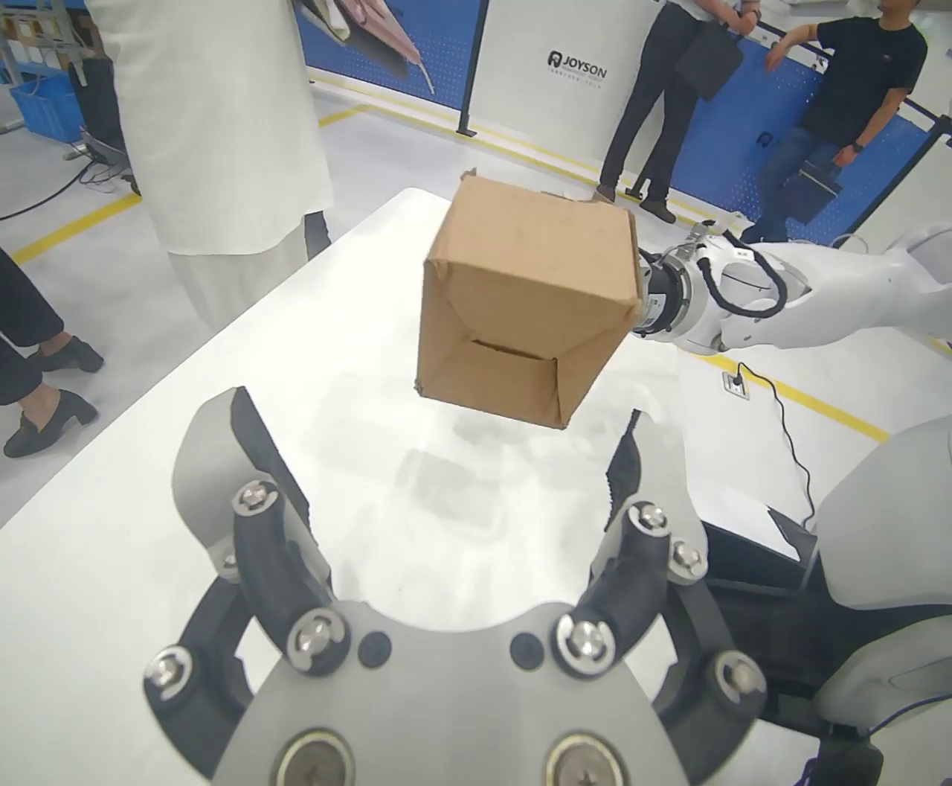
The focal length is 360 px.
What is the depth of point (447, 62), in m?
2.55
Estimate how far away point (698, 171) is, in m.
2.49
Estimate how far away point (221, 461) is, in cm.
8.0
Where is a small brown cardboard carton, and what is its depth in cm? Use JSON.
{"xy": [530, 282], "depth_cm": 12.0}
